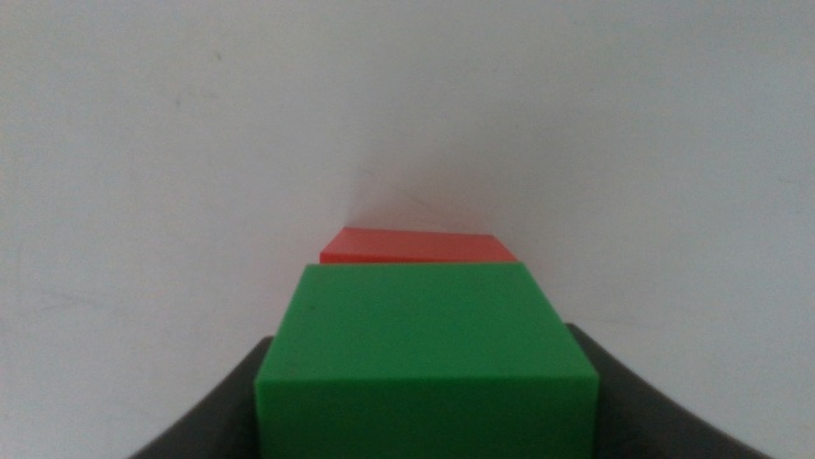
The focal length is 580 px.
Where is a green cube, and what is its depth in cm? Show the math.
Pixel: (427, 357)
Opposite edges: (265, 360), (586, 360)
Span in pixels = 586 − 265 = 321 px
Real span ≈ 5.2 cm
Distance from the camera = focal length × real span ÷ span in pixels = 580 × 5.2 ÷ 321 = 9.4 cm
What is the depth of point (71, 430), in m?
0.199
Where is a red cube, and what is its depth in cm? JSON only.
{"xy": [419, 246], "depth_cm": 17.2}
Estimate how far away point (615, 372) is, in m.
0.094
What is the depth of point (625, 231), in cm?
18.7
